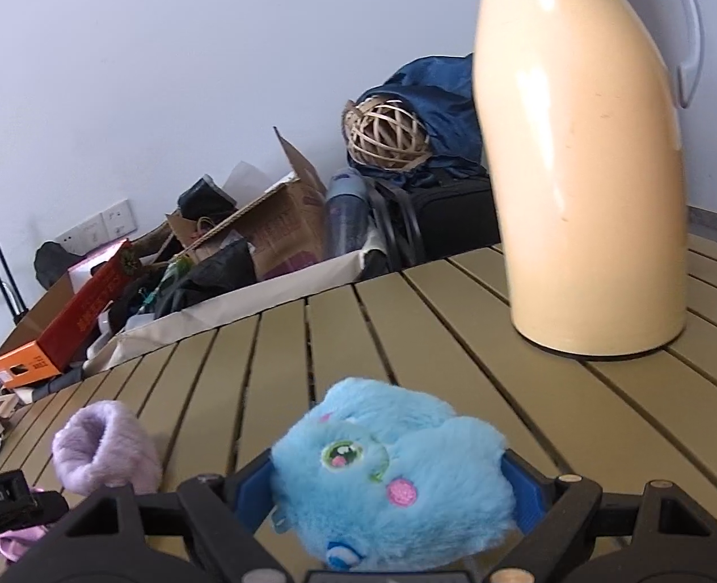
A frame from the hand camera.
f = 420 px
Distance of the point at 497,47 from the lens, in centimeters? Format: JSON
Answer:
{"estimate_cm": 21.9}
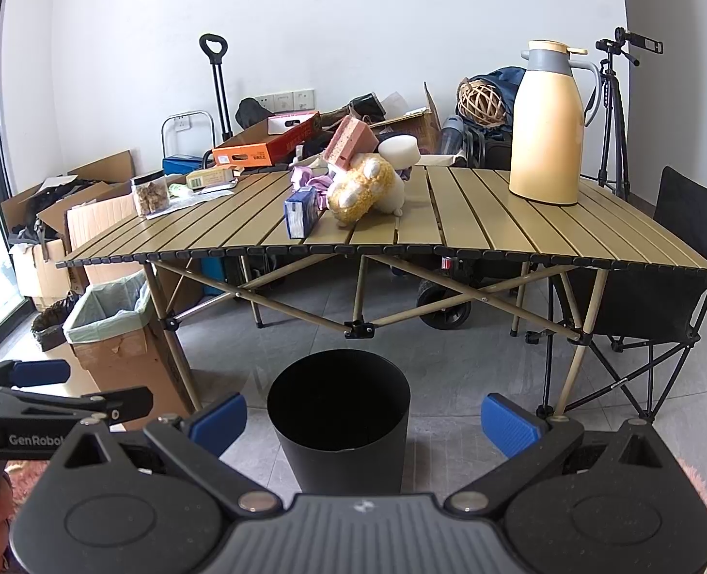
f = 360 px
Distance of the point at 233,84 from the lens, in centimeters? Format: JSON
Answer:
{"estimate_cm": 134.7}
